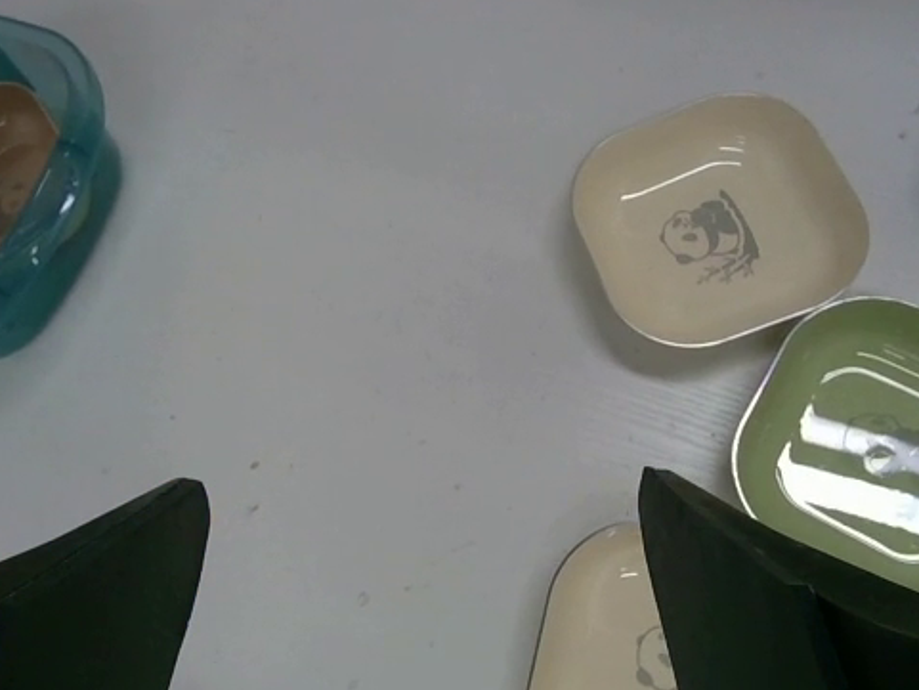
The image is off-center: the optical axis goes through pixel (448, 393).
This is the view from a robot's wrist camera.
Query: Give the coordinates of the panda drawing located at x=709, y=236 relative to where the fingertips meet when the gripper is closed, in centimeters, camera axes x right, y up, z forward.
Result: [16.0, 11.3, 29.9]
